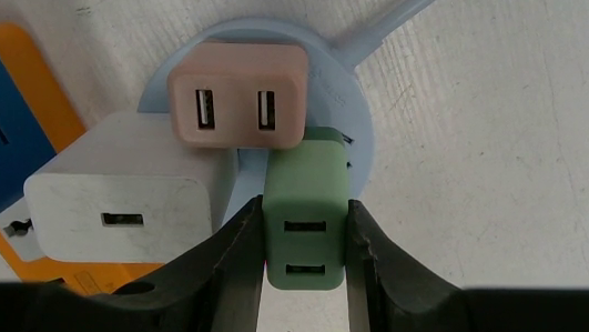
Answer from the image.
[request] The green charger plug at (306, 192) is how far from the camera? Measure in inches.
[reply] I'd estimate 5.1 inches.
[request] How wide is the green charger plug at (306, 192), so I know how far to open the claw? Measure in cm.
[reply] That'd be about 2.5 centimetres.
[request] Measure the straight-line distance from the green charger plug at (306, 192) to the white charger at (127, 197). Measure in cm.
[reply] 5.3 centimetres
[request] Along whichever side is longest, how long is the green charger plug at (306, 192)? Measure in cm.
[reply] Maybe 5.4 centimetres.
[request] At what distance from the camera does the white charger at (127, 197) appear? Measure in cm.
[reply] 12.7 centimetres, roughly.
